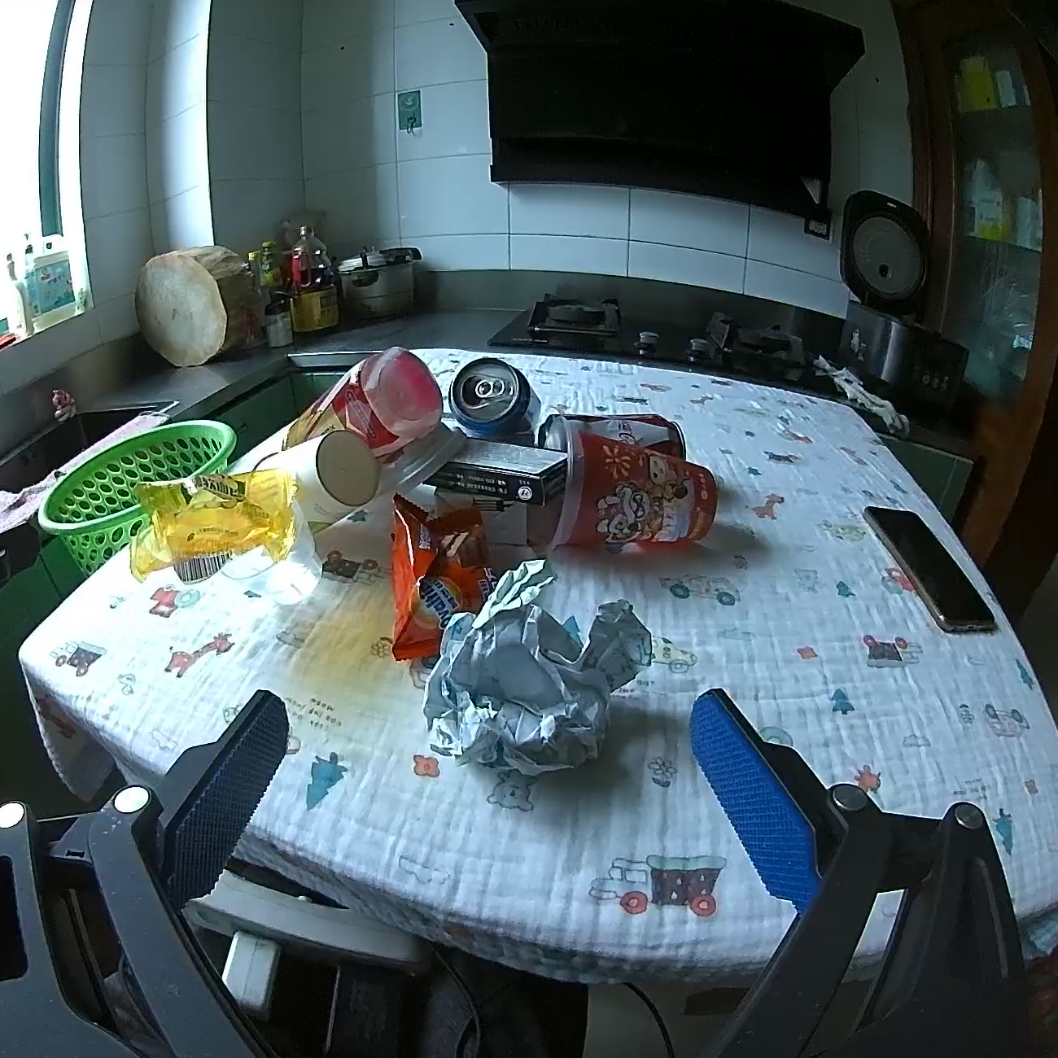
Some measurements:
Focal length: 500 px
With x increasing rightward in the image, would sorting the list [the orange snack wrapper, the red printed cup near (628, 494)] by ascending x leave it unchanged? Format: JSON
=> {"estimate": "yes"}
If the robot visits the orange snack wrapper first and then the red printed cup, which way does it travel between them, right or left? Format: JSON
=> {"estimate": "right"}
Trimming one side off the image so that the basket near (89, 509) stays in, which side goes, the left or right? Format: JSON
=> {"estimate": "right"}
